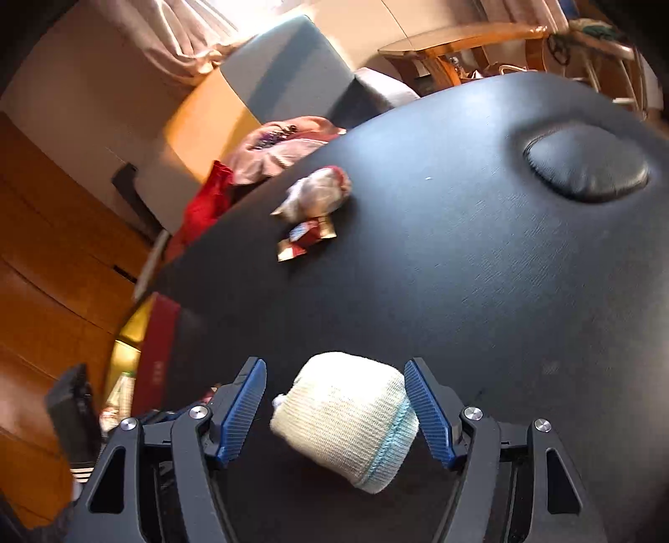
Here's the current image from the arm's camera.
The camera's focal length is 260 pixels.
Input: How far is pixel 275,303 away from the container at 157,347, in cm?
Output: About 22.3 cm apart.
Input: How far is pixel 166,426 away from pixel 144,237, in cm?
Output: About 190.8 cm apart.
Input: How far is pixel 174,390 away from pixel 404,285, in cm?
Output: About 31.6 cm apart.
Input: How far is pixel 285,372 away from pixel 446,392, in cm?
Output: About 13.9 cm apart.
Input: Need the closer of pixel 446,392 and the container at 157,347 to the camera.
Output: Pixel 446,392, by the look of it.
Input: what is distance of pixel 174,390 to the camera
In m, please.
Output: About 0.281 m from the camera.
